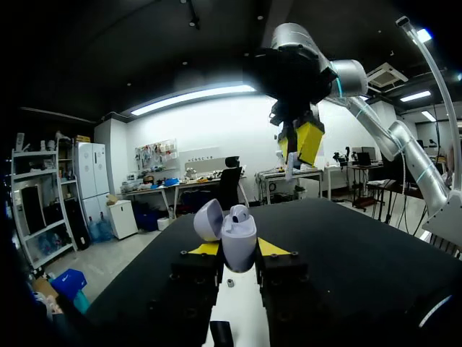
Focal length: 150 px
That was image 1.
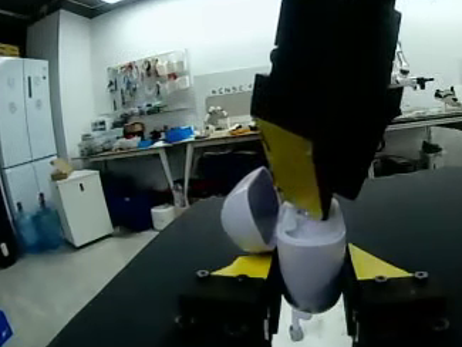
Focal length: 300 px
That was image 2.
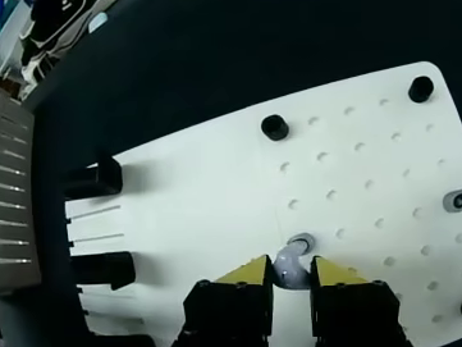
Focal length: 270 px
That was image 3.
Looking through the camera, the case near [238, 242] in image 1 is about 0.09 metres away.
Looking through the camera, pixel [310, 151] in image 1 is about 0.14 metres away.
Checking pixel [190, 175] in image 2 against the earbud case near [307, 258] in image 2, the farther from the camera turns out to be pixel [190, 175] in image 2.
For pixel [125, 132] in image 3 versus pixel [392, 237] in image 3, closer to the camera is pixel [392, 237] in image 3.
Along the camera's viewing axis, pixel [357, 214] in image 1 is 0.40 metres out.
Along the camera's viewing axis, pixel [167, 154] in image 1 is 2.99 metres out.
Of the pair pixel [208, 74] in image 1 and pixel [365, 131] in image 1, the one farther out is pixel [365, 131] in image 1.
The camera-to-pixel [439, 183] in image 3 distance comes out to 0.10 metres.
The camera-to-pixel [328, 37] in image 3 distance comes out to 0.15 metres.
